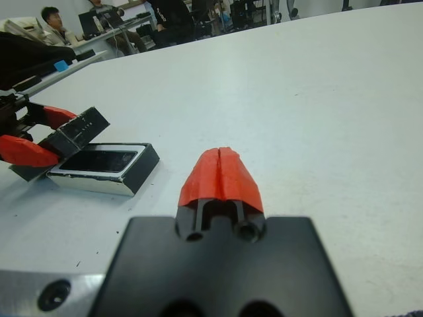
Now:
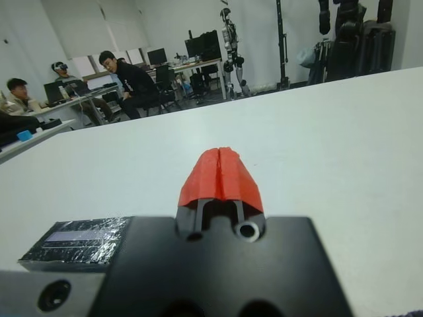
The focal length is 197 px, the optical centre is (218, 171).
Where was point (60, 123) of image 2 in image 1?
[93, 54]
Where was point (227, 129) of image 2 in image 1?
[264, 57]
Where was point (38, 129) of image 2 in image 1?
[73, 61]
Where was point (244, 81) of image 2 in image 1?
[295, 10]
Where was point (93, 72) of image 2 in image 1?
[127, 1]
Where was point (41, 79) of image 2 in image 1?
[76, 9]
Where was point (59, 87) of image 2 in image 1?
[94, 17]
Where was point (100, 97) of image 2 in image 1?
[134, 30]
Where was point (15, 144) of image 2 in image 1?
[53, 75]
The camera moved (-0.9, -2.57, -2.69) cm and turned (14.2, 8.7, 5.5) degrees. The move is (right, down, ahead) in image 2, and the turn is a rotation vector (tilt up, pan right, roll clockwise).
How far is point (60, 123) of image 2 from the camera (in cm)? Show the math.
Same point in image 1: (93, 54)
Lens distortion: small
With the camera's turn undone = (93, 54) rotated by (-14.2, -8.7, -5.5) degrees = (54, 117)
Parallax in x = 54 − 60 = -6 px, too small to triangulate
Estimated depth ≈ 102.0 cm
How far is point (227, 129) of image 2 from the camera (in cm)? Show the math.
Same point in image 1: (264, 57)
Lens distortion: small
With the camera's turn undone = (264, 57) rotated by (-14.2, -8.7, -5.5) degrees = (223, 114)
Parallax in y = 114 − 129 = -15 px
Pixels from centre = 114 − 171 = -57 px
Depth = (focal length × move down − pixels from centre × move ahead) / parallax = (197 × (-2.57) − (-57) × (-2.69)) / (-15) = (-506.29 − 153.33) / (-15) = -659.62 / (-15) = 44.0 cm
